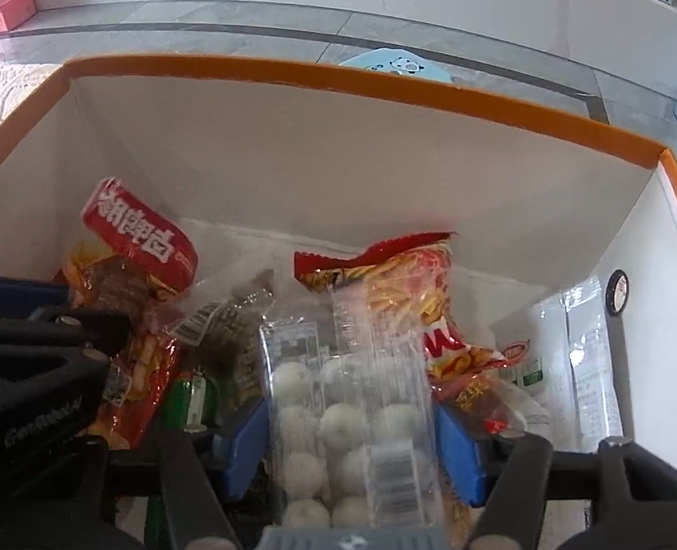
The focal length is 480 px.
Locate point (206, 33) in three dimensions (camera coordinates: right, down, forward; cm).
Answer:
(-41.1, -74.7, 133.0)

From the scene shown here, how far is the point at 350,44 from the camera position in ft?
4.196

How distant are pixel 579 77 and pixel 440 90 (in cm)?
138.1

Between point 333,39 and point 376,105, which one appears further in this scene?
point 333,39

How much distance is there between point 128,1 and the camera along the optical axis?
1.533 metres

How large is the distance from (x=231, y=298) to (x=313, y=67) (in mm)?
109

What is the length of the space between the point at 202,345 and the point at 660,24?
1.580 m

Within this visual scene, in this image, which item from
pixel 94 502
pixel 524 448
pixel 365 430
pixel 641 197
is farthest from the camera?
pixel 641 197

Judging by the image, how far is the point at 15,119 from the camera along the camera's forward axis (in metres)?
0.181

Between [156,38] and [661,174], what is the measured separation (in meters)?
1.528

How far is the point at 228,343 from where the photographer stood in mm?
210

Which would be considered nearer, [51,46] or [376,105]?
[376,105]

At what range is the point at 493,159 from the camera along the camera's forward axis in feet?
0.674

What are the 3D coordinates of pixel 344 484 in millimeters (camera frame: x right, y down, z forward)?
(1, 58, 125)

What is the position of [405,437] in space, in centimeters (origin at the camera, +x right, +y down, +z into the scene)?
(1.9, 4.5, 12.9)

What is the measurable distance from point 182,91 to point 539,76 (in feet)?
4.300

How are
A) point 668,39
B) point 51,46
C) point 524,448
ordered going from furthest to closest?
point 51,46 → point 668,39 → point 524,448

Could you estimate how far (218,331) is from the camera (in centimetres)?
21.0

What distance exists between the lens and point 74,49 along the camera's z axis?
1333 mm

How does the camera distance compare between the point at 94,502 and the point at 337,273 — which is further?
the point at 337,273

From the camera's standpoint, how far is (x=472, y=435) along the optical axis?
0.102 metres

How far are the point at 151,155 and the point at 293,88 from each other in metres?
0.097

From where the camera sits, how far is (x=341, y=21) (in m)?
1.368
